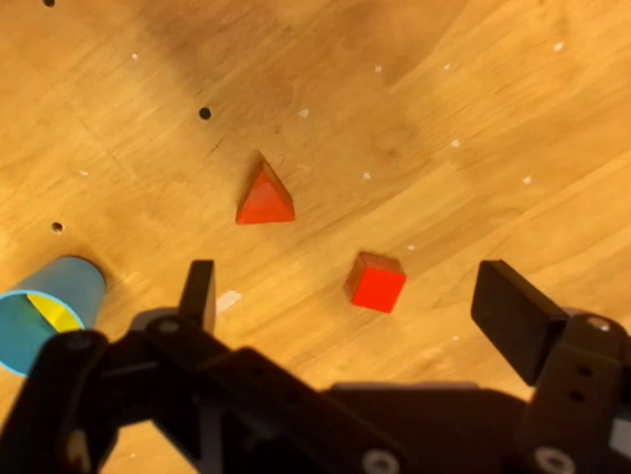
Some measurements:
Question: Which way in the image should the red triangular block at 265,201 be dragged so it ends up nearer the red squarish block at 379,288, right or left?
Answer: right

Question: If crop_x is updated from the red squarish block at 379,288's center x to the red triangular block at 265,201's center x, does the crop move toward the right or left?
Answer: left

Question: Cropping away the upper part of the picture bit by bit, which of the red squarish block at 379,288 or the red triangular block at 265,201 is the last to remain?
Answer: the red squarish block

